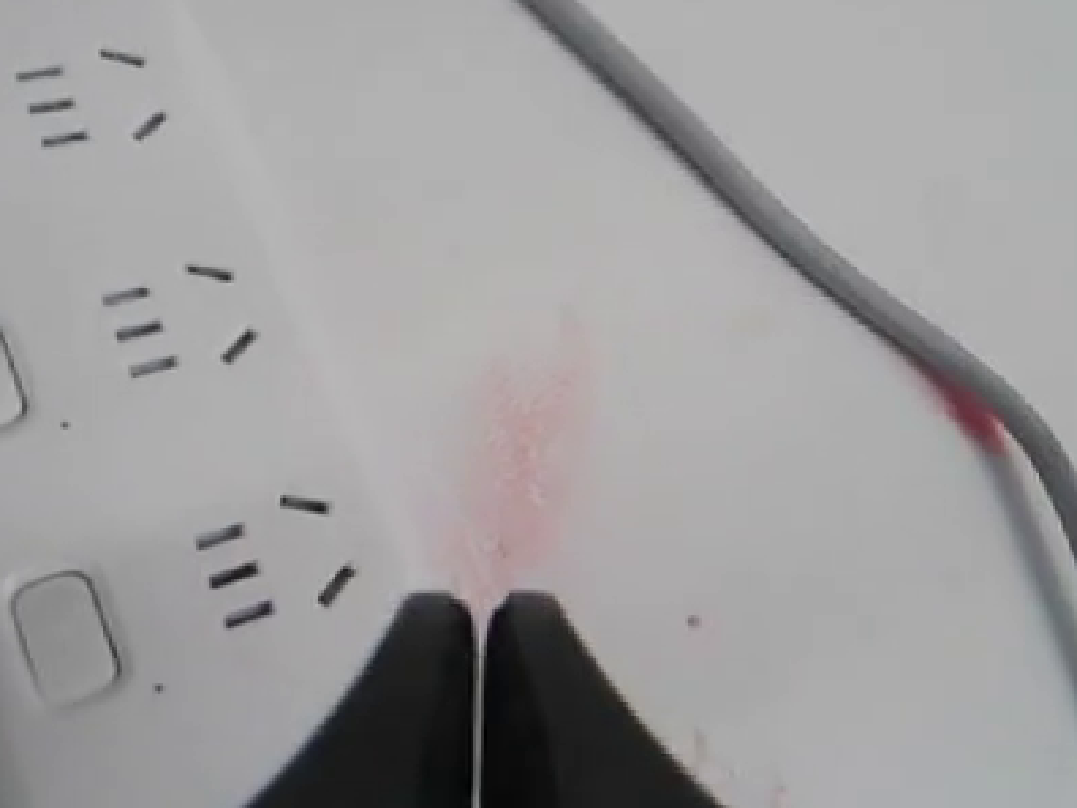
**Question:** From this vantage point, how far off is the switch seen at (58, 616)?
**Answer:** About 193 mm

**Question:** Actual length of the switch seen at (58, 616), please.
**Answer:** About 18 mm

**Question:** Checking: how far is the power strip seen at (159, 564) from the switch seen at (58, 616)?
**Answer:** About 16 mm

